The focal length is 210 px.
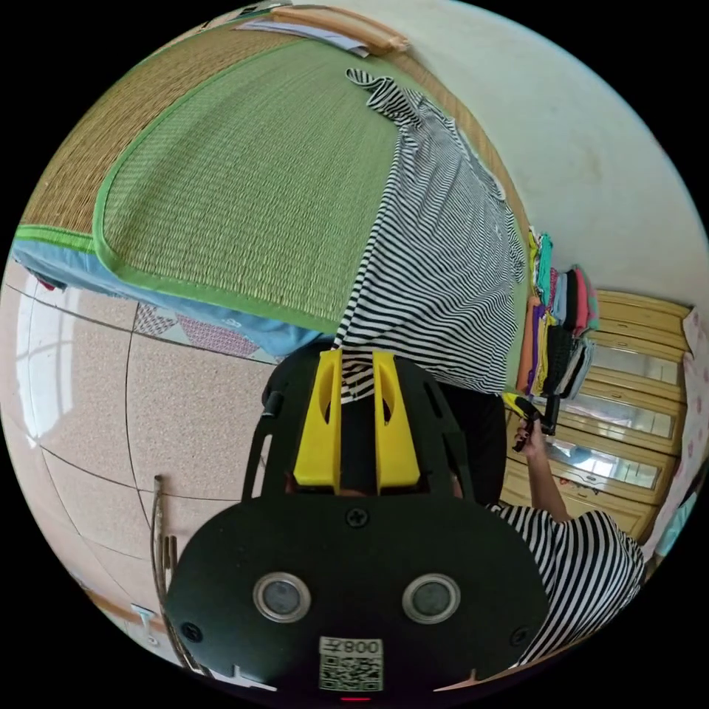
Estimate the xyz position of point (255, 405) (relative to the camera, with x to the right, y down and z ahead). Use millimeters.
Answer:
(-356, 154, 655)

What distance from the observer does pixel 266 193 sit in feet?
0.452

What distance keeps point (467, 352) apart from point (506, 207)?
59.3 centimetres

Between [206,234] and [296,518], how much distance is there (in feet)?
0.618

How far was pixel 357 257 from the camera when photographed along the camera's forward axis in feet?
0.664

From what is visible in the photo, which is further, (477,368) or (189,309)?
(477,368)

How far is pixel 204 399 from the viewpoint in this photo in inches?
21.72

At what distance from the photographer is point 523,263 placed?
1.938 ft

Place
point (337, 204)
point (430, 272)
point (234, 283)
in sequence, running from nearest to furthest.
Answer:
point (234, 283), point (337, 204), point (430, 272)

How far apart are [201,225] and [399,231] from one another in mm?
217

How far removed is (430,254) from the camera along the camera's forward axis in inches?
10.60

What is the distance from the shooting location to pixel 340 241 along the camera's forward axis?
0.189 m

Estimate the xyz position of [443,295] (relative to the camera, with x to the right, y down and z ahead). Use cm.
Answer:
(13.2, -10.3, 29.7)

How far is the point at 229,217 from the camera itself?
12.5 cm

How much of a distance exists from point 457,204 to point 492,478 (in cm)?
66.0

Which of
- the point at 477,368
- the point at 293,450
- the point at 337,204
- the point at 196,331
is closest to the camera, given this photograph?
the point at 293,450

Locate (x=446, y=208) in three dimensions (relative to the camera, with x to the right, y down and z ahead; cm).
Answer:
(15.5, -26.8, 28.7)

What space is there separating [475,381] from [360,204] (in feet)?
1.370

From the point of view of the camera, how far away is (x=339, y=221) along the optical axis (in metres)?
0.184

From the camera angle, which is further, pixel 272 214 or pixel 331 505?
pixel 272 214

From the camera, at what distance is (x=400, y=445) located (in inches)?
2.83
